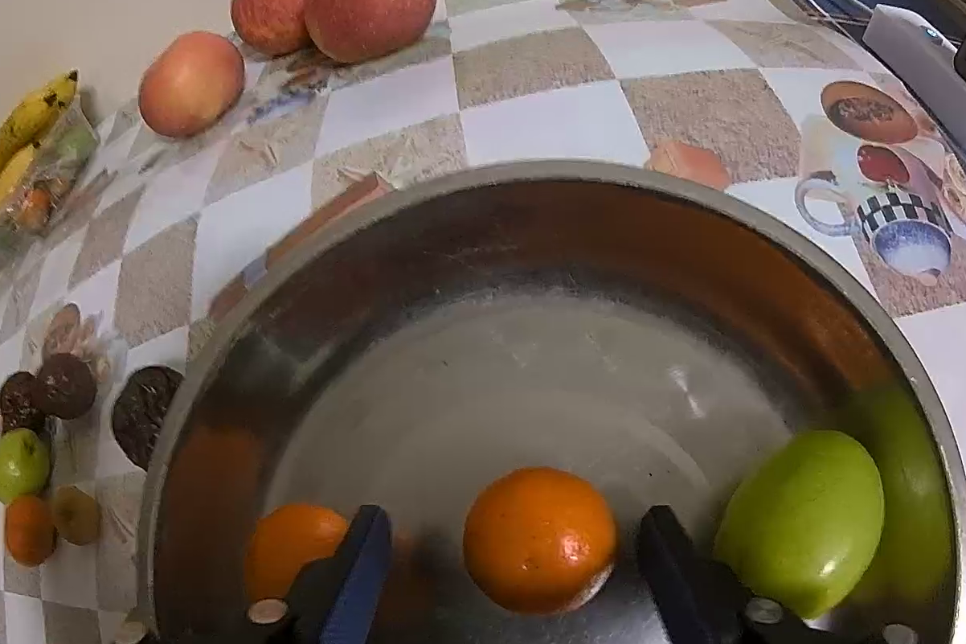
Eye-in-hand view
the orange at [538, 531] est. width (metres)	0.03
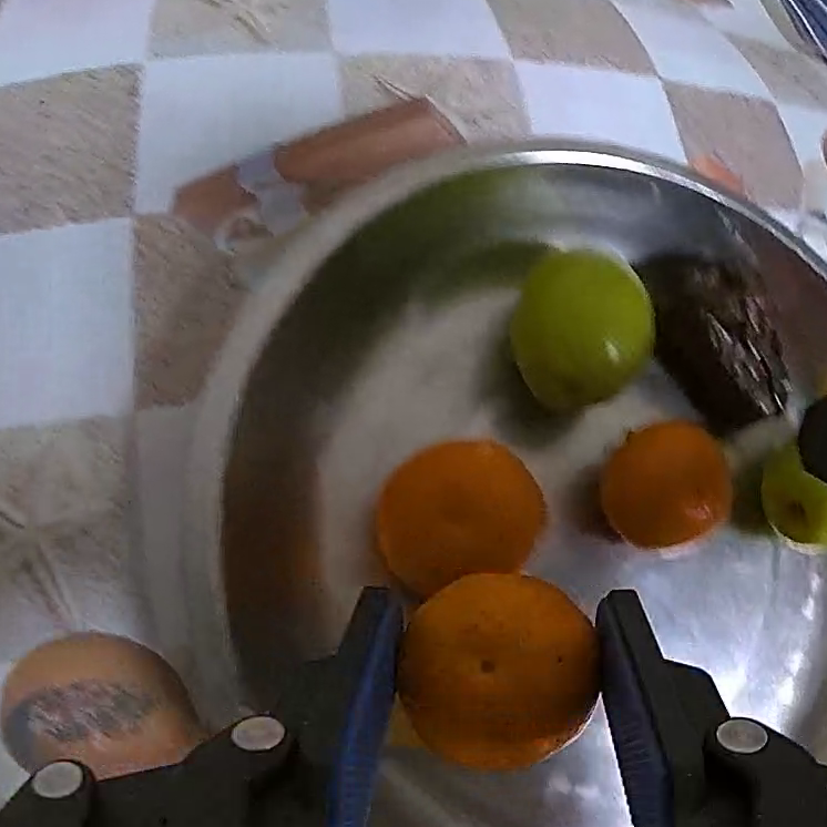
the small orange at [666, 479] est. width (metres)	0.04
